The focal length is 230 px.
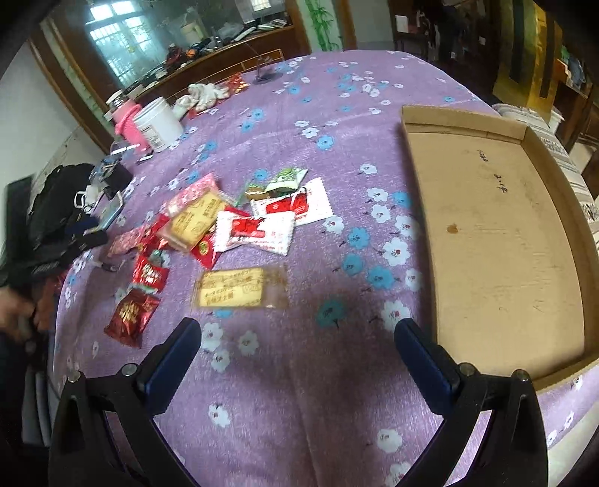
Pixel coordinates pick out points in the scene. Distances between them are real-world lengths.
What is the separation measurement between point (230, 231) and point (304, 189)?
8.4 centimetres

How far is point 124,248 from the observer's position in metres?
0.26

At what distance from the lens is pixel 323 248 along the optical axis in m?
0.20

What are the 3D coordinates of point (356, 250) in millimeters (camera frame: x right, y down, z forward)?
(50, -1, 192)

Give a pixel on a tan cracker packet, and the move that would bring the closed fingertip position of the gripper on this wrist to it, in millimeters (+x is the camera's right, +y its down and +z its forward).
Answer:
(239, 287), offset (-51, -6, 63)

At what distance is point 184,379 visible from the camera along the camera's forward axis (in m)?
0.17

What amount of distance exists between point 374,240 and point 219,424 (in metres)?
0.20

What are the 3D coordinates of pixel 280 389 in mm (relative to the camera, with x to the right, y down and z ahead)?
(-13, 103, 150)

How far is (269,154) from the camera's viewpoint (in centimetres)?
28.4

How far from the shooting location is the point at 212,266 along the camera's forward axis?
22.0 cm

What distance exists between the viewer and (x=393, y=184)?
0.22 m

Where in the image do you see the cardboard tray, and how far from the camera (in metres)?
(486,224), 0.161 metres

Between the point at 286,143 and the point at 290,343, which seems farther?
the point at 286,143

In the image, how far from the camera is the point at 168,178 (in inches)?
13.27

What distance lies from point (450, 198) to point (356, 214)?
0.323 feet

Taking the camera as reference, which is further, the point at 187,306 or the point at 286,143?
the point at 286,143

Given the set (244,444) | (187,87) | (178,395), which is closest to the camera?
(244,444)

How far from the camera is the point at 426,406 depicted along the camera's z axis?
0.381 feet

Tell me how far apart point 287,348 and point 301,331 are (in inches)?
0.70
